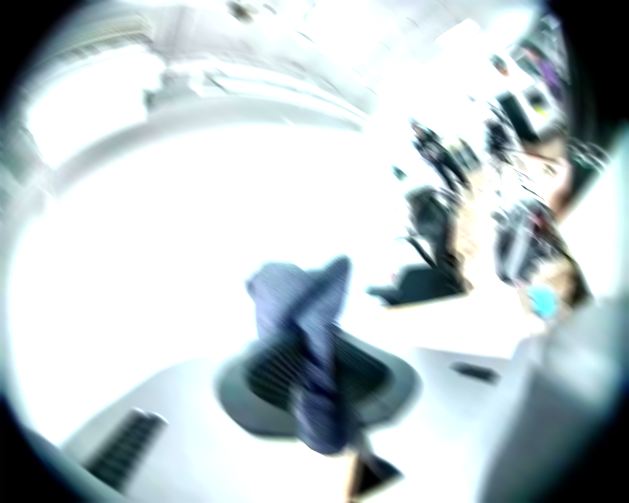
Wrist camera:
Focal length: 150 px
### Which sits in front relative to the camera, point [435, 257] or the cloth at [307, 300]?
cloth at [307, 300]

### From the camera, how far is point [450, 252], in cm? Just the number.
71.6

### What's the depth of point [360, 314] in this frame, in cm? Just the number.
74.9

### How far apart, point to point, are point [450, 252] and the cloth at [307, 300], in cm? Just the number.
104.7

